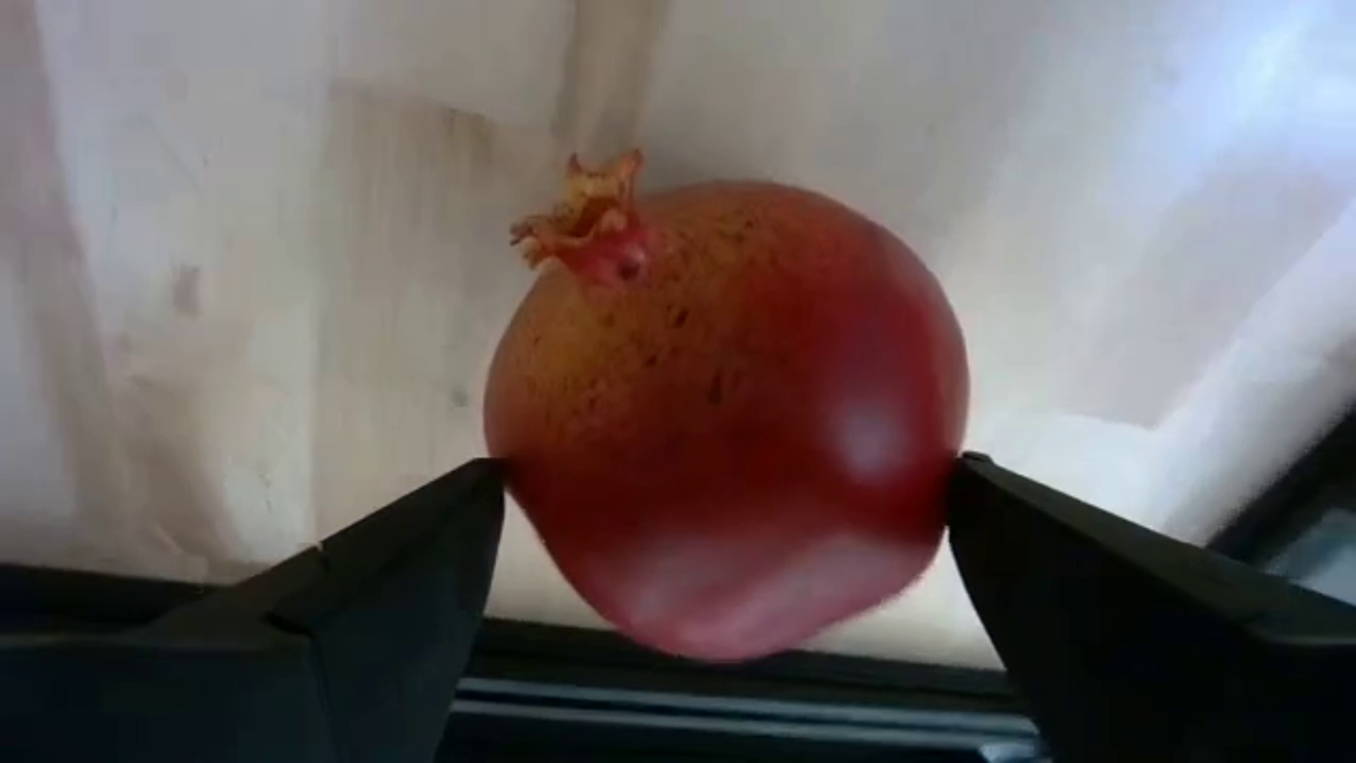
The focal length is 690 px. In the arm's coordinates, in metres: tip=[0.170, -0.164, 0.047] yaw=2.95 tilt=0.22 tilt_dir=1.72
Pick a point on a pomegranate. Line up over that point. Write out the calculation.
Pomegranate: pixel (727, 414)
Spot straight below the gripper: (739, 495)
Error right in the image ~ -0.004 m
Error up in the image ~ 0.022 m
Image right, in the arm's axes = (cos(yaw), sin(yaw)) = (cos(2.95), sin(2.95)) = (-0.982, 0.190)
Image up, in the arm's axes = (-sin(yaw), cos(yaw)) = (-0.190, -0.982)
Move = error right * image right + error up * image up = -0.004 * (-0.982, 0.190) + 0.022 * (-0.190, -0.982) = (0.000, -0.022) m
Goal = tip + move = (0.170, -0.164) + (0.000, -0.022) = (0.170, -0.186) m
Length of the move = sqrt(0.000**2 + (-0.022)**2) = 0.022 m
Lined up to begin with (within 0.02 m)? 0.022 >= 0.02, so no
